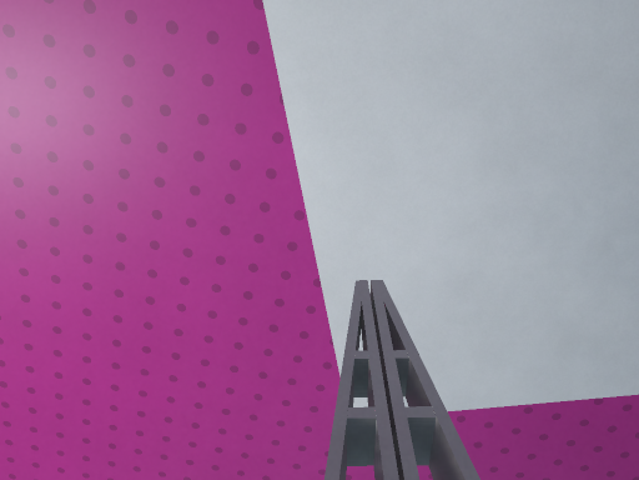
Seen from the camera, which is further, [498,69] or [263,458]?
[263,458]

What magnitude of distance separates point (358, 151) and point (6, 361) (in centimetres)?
22.3

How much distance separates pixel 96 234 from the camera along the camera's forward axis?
209 mm

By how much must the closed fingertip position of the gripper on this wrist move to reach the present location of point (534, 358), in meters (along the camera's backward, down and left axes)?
(-0.100, 0.045, -0.094)

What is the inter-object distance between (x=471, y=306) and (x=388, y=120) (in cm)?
9.7

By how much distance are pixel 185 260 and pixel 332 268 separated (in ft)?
0.23

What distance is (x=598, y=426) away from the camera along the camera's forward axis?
23.9 centimetres

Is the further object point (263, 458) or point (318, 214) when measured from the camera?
point (263, 458)

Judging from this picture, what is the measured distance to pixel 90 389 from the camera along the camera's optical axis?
0.25 metres

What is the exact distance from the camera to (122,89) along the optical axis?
7.10 inches

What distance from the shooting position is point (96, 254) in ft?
0.70

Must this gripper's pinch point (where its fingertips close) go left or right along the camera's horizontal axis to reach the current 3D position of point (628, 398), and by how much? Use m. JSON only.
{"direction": "right", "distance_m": 0.146}

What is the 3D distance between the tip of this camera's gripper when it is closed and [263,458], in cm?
18.9

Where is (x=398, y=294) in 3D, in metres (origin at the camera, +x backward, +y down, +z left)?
(-0.212, 0.026, -0.038)

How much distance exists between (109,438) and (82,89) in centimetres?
20.0

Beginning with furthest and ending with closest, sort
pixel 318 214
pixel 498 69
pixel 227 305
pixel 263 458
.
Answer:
pixel 263 458 > pixel 227 305 > pixel 318 214 > pixel 498 69

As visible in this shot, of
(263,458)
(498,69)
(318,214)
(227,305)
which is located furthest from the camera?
(263,458)

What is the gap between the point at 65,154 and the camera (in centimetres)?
19.3

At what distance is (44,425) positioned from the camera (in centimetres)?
26.4

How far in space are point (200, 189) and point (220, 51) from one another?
0.189 feet

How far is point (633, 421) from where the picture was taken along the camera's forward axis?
0.24 metres

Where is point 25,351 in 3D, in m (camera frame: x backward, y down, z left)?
(-0.241, 0.060, 0.159)

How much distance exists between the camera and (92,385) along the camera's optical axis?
0.815 ft

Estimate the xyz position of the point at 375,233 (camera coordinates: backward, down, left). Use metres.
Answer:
(-0.199, -0.003, -0.025)

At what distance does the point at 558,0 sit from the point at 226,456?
27.8cm

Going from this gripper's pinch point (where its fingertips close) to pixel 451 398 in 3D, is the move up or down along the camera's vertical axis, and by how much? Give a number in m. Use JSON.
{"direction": "down", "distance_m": 0.070}
